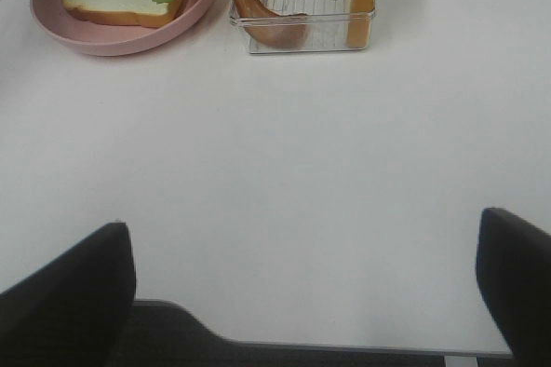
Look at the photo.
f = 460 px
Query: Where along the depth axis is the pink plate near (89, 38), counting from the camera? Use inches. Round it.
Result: 19 in
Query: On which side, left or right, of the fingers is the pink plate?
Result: left
